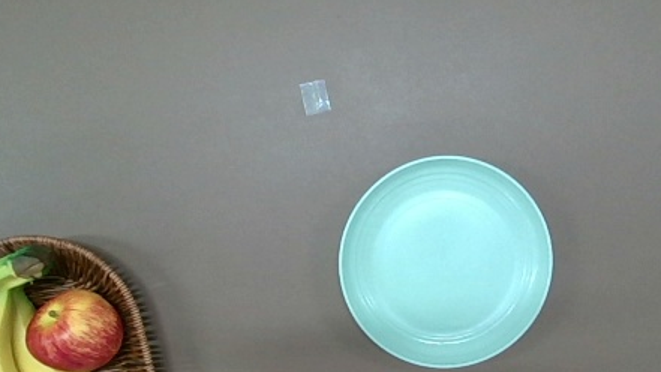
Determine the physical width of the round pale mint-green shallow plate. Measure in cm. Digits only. 19.7
